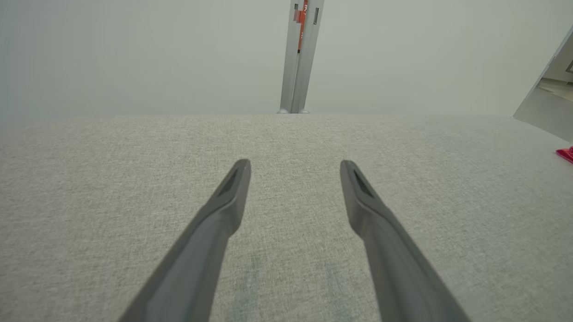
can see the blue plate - no
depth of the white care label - white care label not visible
farther item, the point at (212, 15) vs the metal post - the metal post
